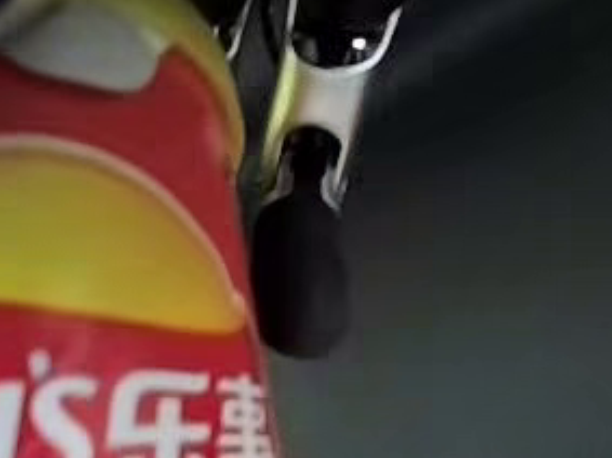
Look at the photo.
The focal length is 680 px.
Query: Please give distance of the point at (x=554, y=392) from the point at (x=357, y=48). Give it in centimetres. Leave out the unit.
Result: 38.2
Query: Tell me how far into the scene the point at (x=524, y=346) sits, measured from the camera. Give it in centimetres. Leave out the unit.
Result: 45.4
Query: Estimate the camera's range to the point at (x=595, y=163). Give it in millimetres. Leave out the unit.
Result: 432
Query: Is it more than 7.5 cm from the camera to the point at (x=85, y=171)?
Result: No.
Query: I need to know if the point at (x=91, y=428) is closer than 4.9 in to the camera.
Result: Yes.
